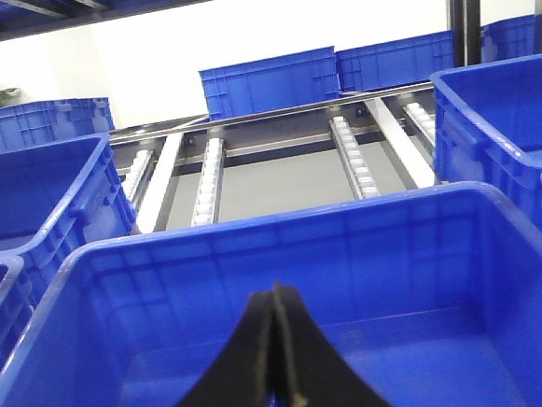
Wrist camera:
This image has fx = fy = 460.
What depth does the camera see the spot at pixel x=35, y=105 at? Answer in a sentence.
The spot at pixel x=35, y=105 lies at roughly 1.447 m from the camera.
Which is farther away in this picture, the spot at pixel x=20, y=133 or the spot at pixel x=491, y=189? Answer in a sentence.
Of the spot at pixel x=20, y=133 and the spot at pixel x=491, y=189, the camera is farther from the spot at pixel x=20, y=133.
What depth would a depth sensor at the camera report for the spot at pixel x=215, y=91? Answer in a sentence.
Relative to the camera, the spot at pixel x=215, y=91 sits at a depth of 1.482 m.
